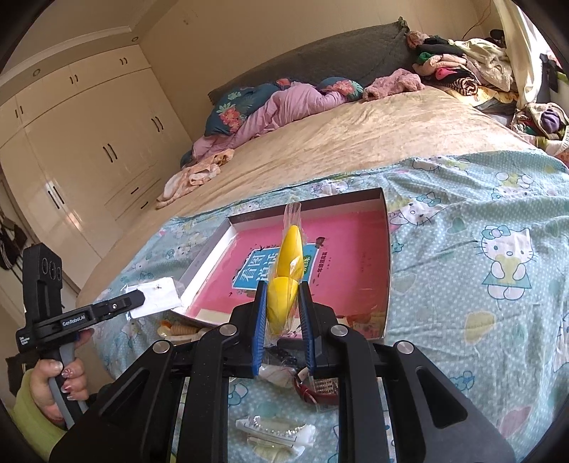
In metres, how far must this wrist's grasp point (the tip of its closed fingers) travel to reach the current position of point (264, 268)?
0.185

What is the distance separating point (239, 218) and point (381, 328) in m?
0.328

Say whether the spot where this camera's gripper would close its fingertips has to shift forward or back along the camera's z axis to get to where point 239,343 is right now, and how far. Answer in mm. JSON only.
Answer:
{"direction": "back", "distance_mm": 56}

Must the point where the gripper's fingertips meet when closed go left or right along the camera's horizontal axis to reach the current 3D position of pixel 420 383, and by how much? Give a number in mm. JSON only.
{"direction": "right", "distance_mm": 44}

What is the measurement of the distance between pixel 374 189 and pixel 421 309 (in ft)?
0.607

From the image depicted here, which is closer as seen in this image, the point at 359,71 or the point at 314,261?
the point at 314,261

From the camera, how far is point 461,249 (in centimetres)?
18.6

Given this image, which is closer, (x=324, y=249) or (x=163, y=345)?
(x=163, y=345)

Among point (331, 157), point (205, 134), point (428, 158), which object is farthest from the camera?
point (205, 134)

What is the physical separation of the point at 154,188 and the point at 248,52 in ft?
6.082

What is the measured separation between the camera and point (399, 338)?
6.41 inches

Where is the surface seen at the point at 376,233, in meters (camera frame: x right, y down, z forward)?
(0.125, -0.001, 0.276)

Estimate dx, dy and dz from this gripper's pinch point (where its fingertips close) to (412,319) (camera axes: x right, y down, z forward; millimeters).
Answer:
(122, 44, 41)

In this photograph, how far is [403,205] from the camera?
0.293 metres

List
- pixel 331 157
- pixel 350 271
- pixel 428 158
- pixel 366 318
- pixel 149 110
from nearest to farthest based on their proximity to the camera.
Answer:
pixel 366 318, pixel 350 271, pixel 428 158, pixel 331 157, pixel 149 110

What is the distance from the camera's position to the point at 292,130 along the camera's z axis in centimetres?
110.9

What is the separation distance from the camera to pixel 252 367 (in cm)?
6.3

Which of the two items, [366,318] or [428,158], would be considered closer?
[366,318]

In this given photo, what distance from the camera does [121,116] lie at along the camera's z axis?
1.705m

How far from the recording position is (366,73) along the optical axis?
1352mm

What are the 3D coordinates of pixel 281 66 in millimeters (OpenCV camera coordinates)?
(-10, -1556, 1589)

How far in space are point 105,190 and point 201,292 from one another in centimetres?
215.8

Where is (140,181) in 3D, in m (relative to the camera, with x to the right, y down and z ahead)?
(-1.591, -0.586, 2.012)

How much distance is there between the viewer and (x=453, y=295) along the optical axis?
158 mm

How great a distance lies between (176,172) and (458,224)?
2.857m

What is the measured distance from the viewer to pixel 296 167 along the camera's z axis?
0.604 m

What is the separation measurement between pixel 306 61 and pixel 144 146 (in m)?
1.973
